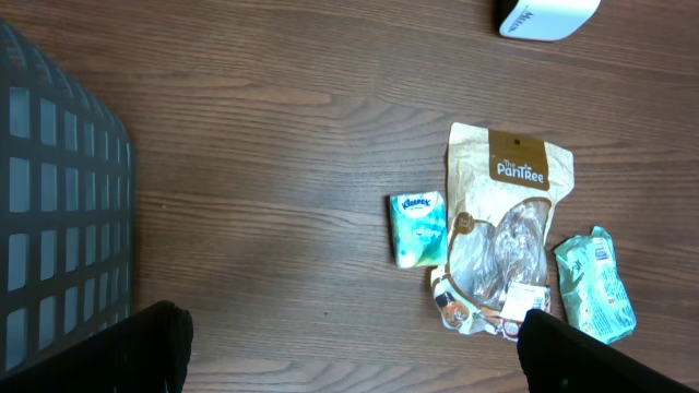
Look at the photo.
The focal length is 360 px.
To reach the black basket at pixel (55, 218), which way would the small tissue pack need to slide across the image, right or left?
left
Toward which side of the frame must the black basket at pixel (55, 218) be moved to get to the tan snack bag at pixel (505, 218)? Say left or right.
right
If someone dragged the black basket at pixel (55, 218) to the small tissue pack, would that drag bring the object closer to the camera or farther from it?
farther
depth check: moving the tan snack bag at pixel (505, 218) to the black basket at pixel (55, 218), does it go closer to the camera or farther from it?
closer
